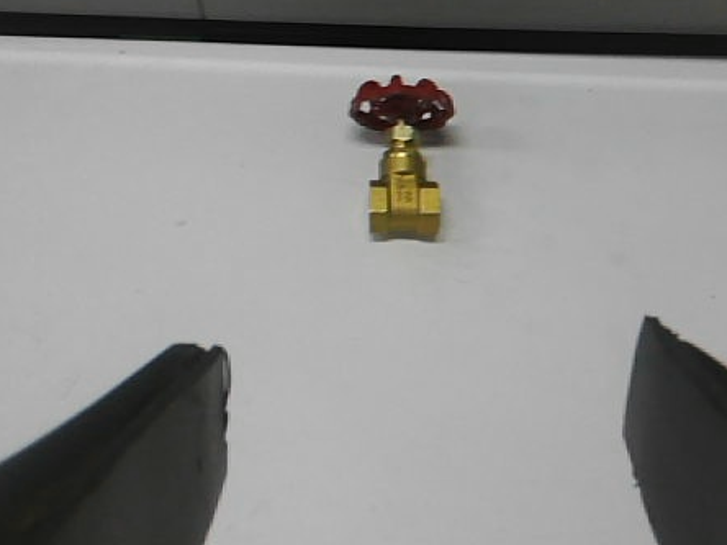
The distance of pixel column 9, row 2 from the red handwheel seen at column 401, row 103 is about 22.2 centimeters.
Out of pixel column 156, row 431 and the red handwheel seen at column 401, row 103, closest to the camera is pixel column 156, row 431.
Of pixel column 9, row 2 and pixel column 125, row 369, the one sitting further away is pixel column 9, row 2.
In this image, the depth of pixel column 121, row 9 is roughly 44.1 centimeters.
